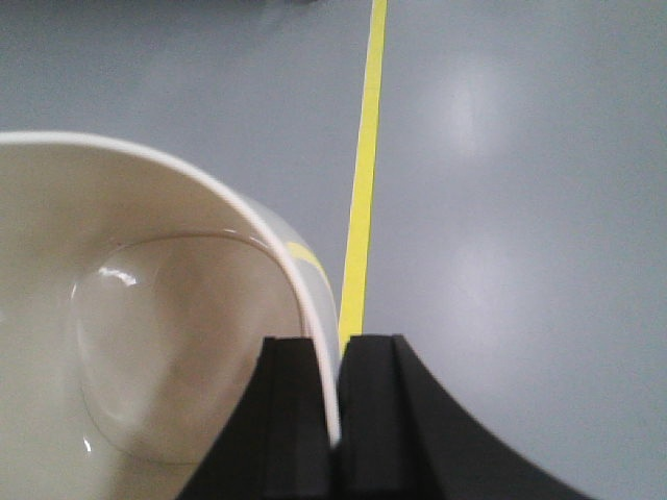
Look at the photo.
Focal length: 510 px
| range to pixel (146, 453) | 0.20 metres. |
| pixel (561, 290) distance from lens | 1.31 metres. |
| 3D distance between the white bin at (137, 345) and pixel (561, 290) | 1.29 metres. |
| the white bin at (137, 345) camera distance | 0.20 metres. |
| pixel (590, 450)-pixel (510, 310) closer to camera | Pixel (590, 450). |
| closer one (pixel (591, 341), pixel (425, 192)) | Pixel (591, 341). |
| pixel (593, 210) depth from viewpoint | 1.43 metres. |
